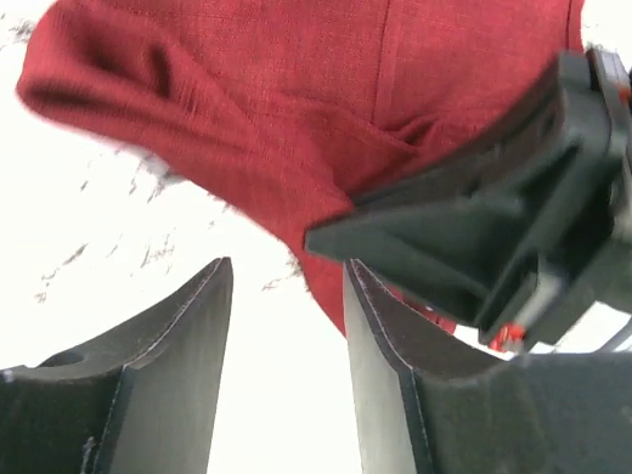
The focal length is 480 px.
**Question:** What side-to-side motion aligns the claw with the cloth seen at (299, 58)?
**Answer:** My estimate is 0.3 cm to the right.

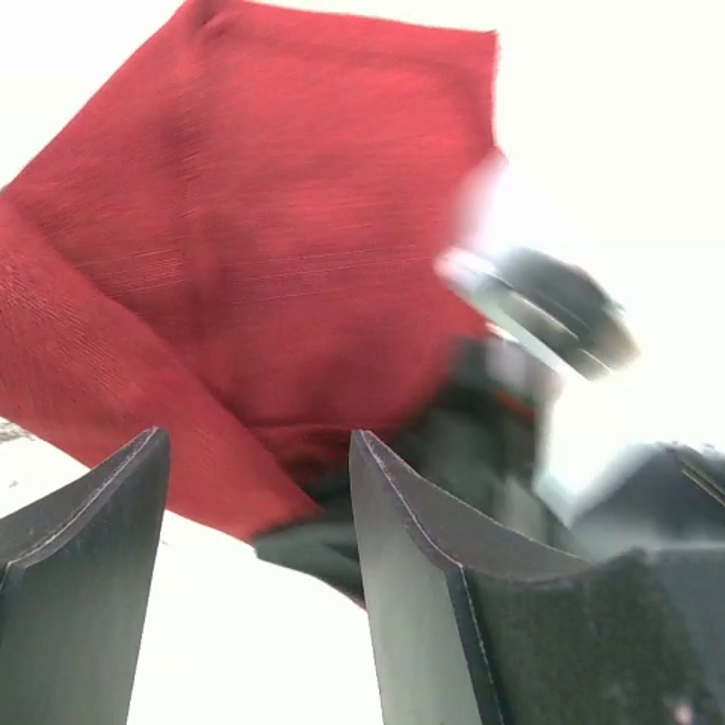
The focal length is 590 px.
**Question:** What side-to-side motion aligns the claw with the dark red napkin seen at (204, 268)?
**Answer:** My estimate is 2.3 cm to the left.

